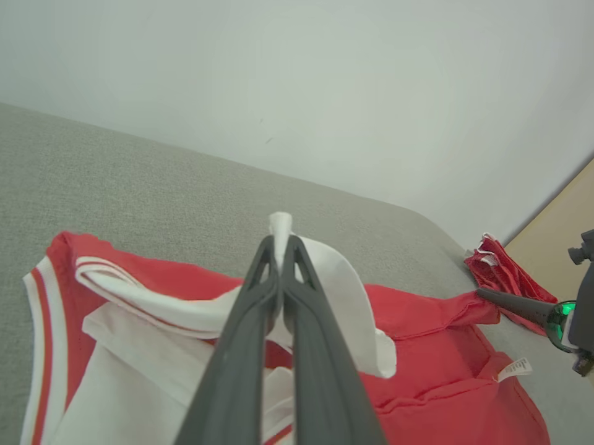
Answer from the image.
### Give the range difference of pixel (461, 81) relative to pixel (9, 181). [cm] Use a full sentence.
Seen from the camera, pixel (461, 81) lies further off than pixel (9, 181) by about 54.6 cm.

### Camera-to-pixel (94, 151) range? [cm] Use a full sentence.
From the look of it, pixel (94, 151) is 27.8 cm from the camera.

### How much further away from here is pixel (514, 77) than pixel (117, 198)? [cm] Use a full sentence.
The camera's distance to pixel (514, 77) is greater than its distance to pixel (117, 198) by 57.2 cm.

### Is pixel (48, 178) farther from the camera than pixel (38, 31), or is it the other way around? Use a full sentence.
Comparing pixel (48, 178) with pixel (38, 31), the object at greater depth is pixel (38, 31).

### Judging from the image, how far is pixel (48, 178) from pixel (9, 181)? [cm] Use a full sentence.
The 3D distance between pixel (48, 178) and pixel (9, 181) comes to 2.5 cm.

